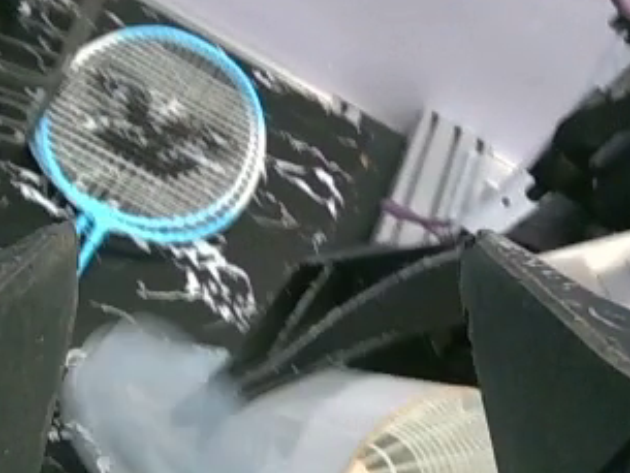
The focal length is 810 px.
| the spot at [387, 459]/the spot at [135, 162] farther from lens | the spot at [135, 162] |
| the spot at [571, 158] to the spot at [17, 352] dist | 26.4cm |
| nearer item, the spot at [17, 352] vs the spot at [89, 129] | the spot at [17, 352] |
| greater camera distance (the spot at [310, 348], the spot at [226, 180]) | the spot at [226, 180] |
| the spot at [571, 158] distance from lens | 33.0cm |
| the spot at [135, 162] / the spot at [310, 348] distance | 46.0cm |
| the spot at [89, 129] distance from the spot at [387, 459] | 53.4cm |
